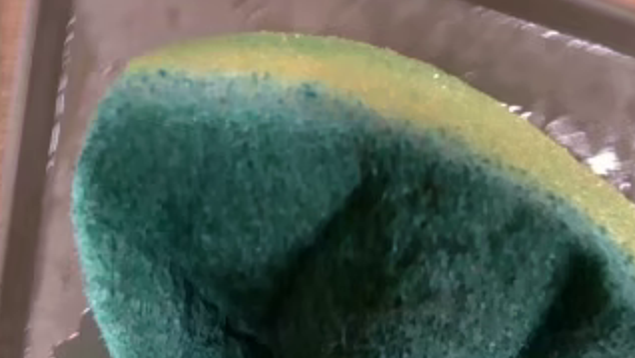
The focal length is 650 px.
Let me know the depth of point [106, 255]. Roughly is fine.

Somewhere near 7 centimeters.

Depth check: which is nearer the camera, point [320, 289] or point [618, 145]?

The nearer one is point [320, 289].

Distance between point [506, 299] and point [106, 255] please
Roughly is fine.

About 4 centimeters.

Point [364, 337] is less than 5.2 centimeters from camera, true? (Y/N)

N.

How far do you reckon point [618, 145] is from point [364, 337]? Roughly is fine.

Best guess: 25 centimeters.

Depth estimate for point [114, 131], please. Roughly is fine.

7 centimeters or so.

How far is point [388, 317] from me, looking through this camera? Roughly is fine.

Somewhere near 7 centimeters.

